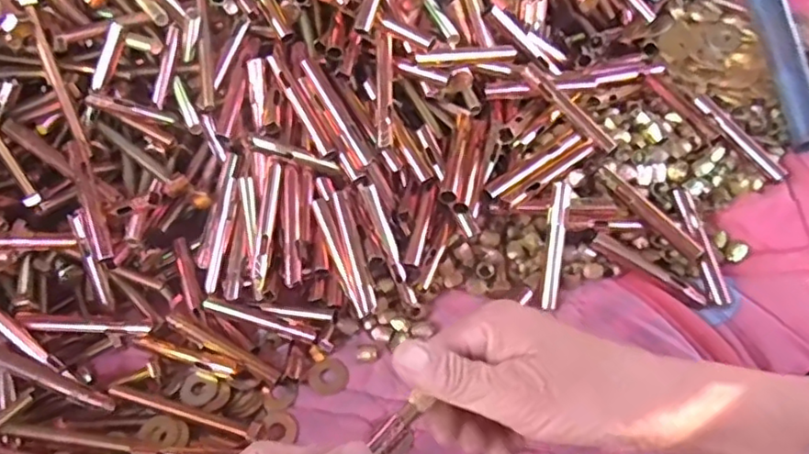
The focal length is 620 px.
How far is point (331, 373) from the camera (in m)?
0.39
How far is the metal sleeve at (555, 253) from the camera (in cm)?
40.8
